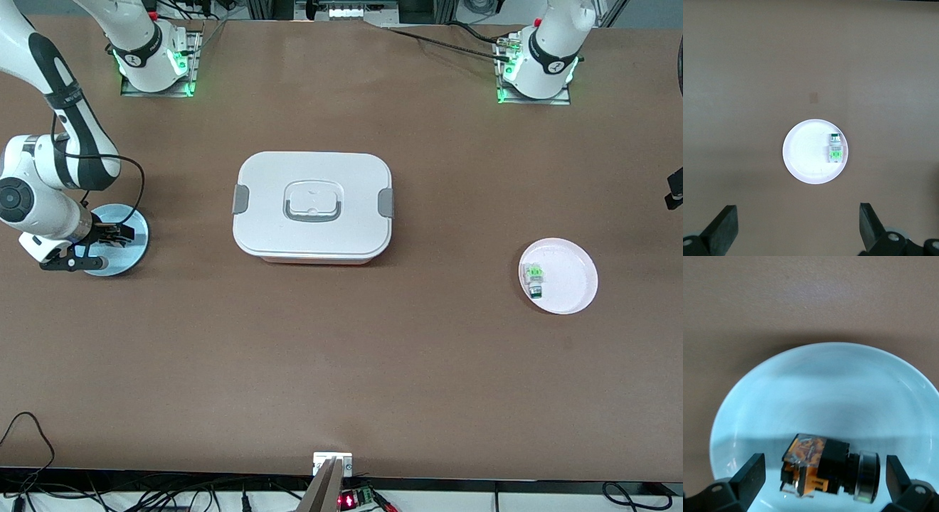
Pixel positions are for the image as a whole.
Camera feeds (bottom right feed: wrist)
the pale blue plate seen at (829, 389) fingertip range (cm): 6
